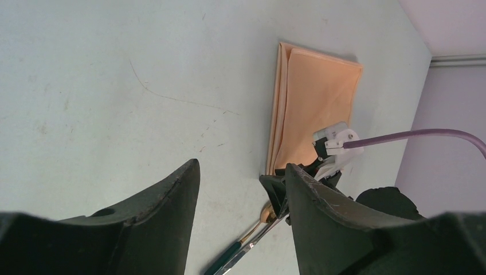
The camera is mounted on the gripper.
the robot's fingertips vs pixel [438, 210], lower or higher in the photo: higher
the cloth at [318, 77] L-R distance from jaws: 0.142 metres right
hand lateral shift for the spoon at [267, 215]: 0.044 metres right
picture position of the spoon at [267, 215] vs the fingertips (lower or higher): lower
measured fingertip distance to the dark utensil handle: 0.313 metres
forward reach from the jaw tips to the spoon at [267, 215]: 0.095 metres
